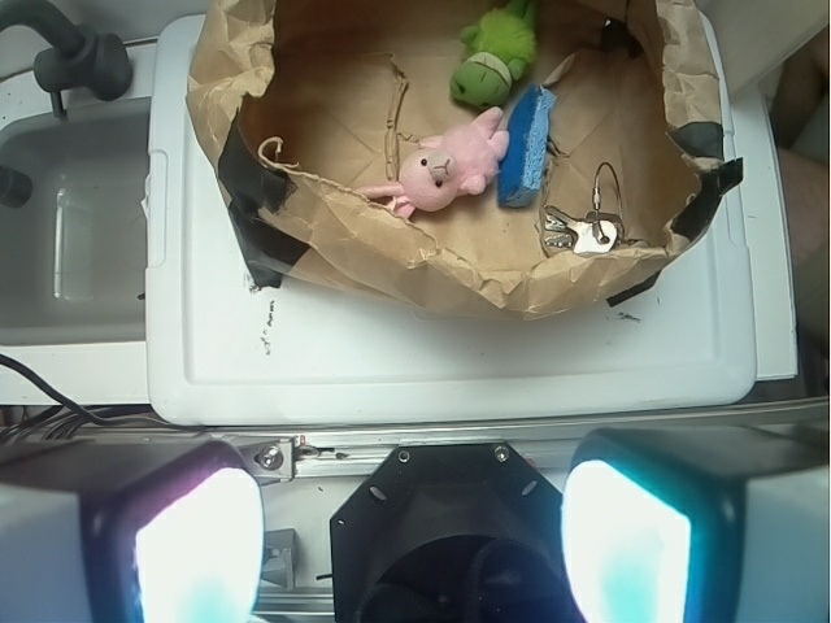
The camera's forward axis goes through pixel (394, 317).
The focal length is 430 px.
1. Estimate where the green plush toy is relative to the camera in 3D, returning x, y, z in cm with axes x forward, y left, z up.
(27.2, -6.9, 18.1)
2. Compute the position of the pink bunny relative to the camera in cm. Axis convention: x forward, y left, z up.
(26.2, -3.7, 9.3)
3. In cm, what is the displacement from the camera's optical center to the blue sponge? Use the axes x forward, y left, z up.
(27.0, -8.1, 9.3)
